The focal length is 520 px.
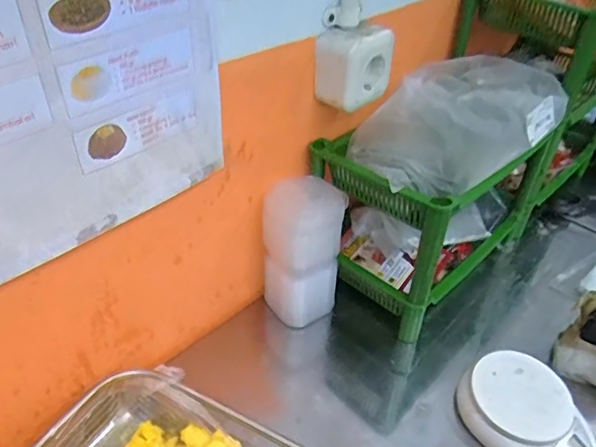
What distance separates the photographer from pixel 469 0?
0.778 m

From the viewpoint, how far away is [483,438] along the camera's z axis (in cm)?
55.2

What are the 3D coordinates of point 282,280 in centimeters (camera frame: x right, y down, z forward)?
(-1.9, 7.0, 63.4)

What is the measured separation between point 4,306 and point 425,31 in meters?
0.737

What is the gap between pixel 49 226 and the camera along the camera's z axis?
1.382 ft

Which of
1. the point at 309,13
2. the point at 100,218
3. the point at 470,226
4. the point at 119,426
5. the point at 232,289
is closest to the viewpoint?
the point at 100,218

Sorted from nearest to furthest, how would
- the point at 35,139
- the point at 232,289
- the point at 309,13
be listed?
1. the point at 35,139
2. the point at 309,13
3. the point at 232,289

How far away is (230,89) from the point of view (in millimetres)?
502

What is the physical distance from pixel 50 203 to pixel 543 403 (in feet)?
1.747

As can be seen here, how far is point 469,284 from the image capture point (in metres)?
0.734

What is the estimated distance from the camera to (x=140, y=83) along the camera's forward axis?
425 millimetres

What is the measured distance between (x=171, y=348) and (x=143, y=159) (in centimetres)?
26.5

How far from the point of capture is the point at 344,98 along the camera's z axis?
57.5 cm

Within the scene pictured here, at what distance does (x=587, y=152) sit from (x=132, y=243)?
0.798 metres

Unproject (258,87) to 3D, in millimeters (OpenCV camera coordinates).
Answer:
(-40, -139, 529)

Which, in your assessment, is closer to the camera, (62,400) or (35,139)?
(35,139)

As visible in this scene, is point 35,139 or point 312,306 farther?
point 312,306

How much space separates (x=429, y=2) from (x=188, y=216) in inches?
21.75

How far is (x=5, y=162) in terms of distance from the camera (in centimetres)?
37.2

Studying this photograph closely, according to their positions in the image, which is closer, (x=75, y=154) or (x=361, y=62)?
(x=75, y=154)

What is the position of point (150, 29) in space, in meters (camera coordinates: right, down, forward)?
(-0.116, -0.152, 0.407)

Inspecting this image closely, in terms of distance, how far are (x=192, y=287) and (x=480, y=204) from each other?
45.1 centimetres

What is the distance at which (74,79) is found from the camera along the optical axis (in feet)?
1.248
